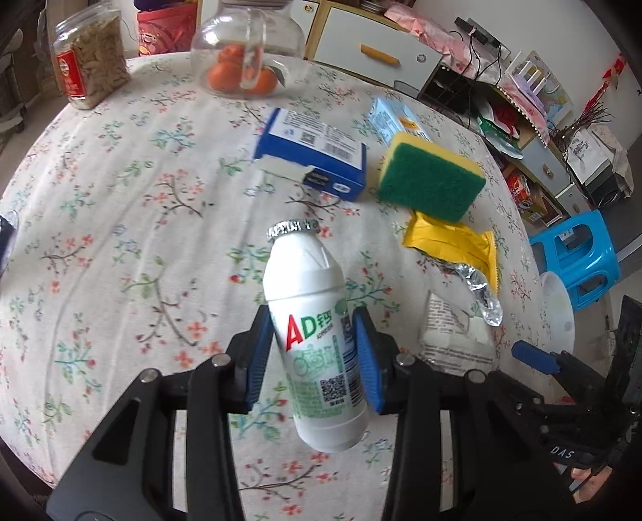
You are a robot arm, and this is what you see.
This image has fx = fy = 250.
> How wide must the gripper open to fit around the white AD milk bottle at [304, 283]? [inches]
1.3
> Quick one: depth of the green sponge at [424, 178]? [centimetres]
18.0
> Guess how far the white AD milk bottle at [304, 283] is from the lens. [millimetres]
99
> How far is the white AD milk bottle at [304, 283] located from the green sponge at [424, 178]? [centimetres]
14.5
